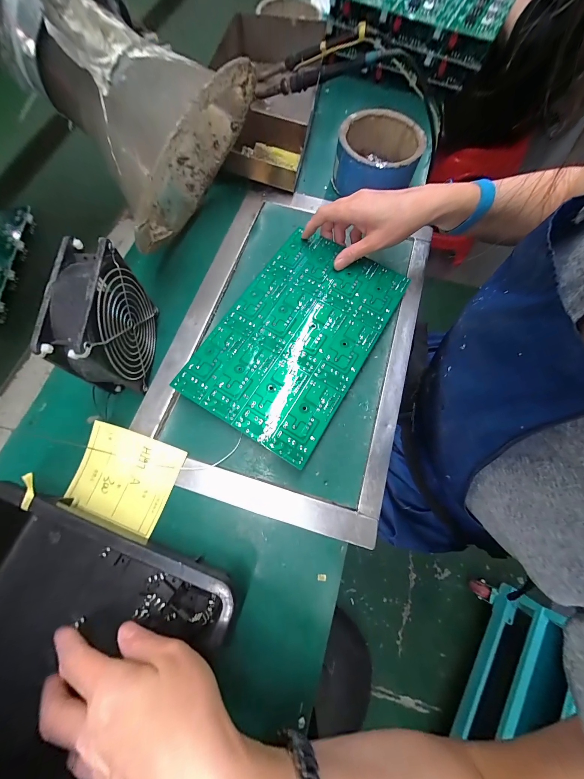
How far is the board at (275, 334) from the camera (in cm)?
33.0
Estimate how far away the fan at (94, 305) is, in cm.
28.1
